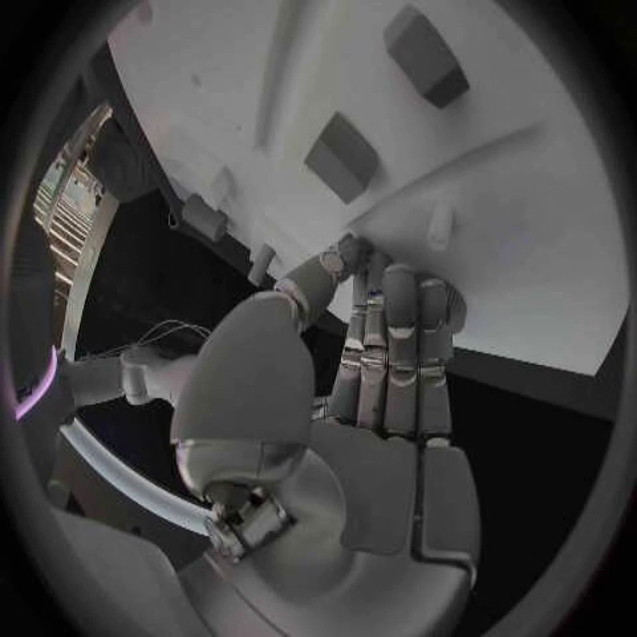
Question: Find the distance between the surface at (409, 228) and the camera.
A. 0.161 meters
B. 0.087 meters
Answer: B. 0.087 meters

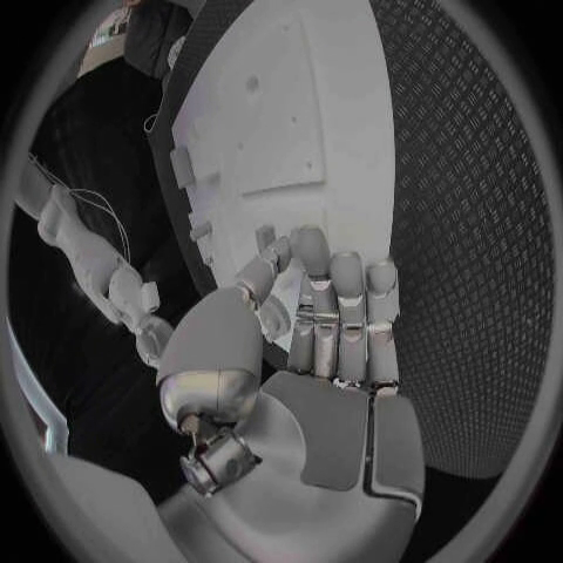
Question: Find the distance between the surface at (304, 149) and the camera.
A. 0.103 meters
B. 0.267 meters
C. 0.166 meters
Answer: A. 0.103 meters

